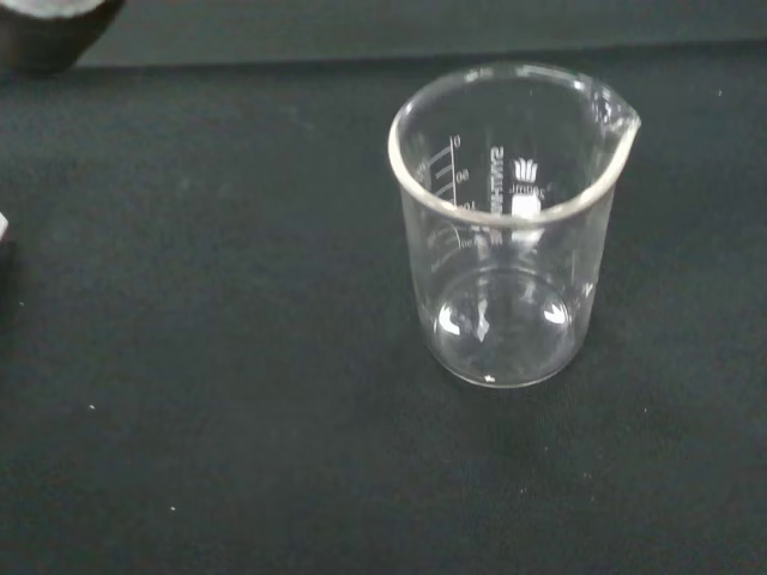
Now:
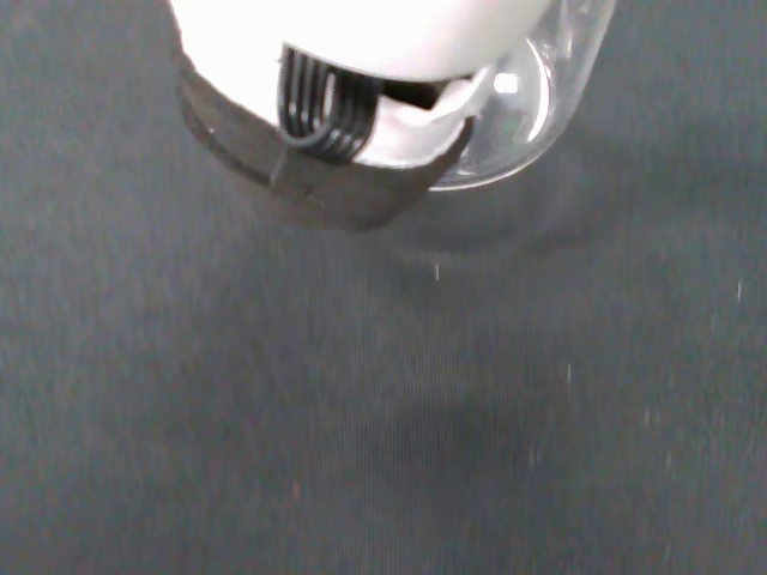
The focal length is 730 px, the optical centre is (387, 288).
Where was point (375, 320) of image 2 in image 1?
[442, 409]
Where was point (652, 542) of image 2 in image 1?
[578, 542]
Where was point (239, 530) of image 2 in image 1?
[368, 519]
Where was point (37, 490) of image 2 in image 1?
[263, 490]
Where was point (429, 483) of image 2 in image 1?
[467, 503]
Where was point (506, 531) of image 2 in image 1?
[505, 531]
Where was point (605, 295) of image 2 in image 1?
[572, 405]
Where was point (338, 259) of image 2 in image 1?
[422, 369]
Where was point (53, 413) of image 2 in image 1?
[267, 448]
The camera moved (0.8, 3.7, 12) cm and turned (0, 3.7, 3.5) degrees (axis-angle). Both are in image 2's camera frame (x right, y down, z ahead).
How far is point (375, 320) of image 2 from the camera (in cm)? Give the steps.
Same point in image 1: (442, 409)
Lens distortion: small
Without the rotation = (442, 409) rotated by (0, -3.7, -3.5) degrees = (402, 406)
Disparity in y = 406 - 320 = 86 px
Pixels from centre = 406 - 288 = 118 px
Depth = (focal length × move down - pixels from centre × move ahead) / disparity = (730 × 3.7 - 118 × 12) / 86 = (2701 - 1416) / 86 = 1285 / 86 = 14.9 cm
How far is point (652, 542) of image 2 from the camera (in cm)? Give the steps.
Same point in image 1: (578, 542)
Lens distortion: small
Without the rotation = (578, 542) rotated by (0, -3.7, -3.5) degrees = (543, 528)
Disparity in x = 543 - 652 = -109 px
Pixels from centre = 543 - 387 = 156 px
Depth = (focal length × move right - pixels from centre × move ahead) / disparity = (730 × 0.8 - 156 × 12) / (-109) = (584 - 1872) / (-109) = -1288 / (-109) = 11.8 cm
